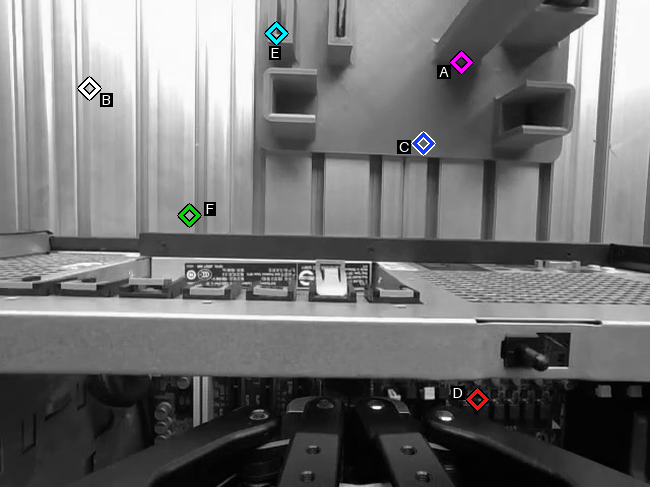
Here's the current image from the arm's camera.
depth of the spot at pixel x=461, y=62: 10.4 inches.
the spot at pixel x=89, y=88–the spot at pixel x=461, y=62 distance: 9.8 inches.
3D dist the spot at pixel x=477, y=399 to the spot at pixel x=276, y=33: 10.5 inches.
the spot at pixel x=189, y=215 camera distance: 10.7 inches.
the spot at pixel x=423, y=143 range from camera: 10.7 inches.
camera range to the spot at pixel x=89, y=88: 10.4 inches.
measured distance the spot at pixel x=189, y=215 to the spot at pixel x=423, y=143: 6.5 inches.
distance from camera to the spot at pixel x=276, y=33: 9.4 inches.
